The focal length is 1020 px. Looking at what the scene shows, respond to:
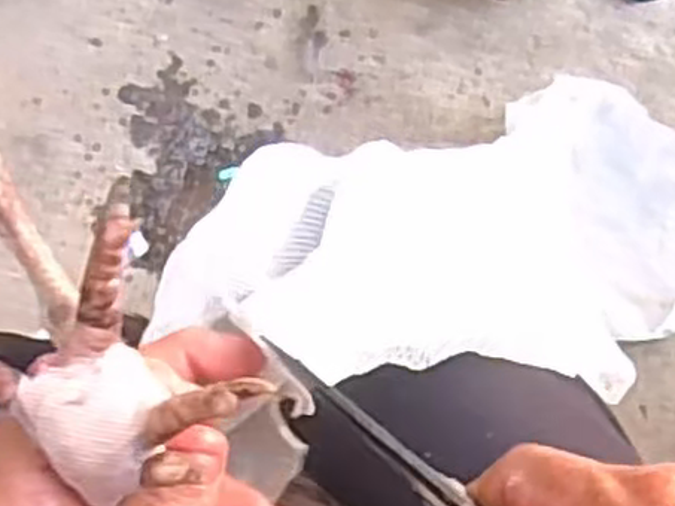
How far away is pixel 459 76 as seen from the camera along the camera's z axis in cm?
78.4

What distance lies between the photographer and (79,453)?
235 mm

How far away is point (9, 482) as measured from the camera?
24.2cm

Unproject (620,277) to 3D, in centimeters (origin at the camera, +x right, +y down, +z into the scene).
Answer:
(20.6, 1.8, 73.2)

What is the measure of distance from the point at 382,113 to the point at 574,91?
0.147m

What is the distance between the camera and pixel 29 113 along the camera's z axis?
82.0cm

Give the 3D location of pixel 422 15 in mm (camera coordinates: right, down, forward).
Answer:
(67, -184, 791)

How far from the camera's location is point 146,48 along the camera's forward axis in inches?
32.35

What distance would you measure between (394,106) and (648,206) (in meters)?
0.207

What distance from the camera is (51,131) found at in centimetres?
82.1

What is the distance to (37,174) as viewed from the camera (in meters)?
0.818

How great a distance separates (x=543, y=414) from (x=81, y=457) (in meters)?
0.169

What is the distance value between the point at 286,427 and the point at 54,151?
57.4 centimetres

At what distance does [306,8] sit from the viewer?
31.59 inches

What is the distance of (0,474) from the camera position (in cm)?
24.4

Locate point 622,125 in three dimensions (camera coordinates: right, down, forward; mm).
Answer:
(214, -96, 755)
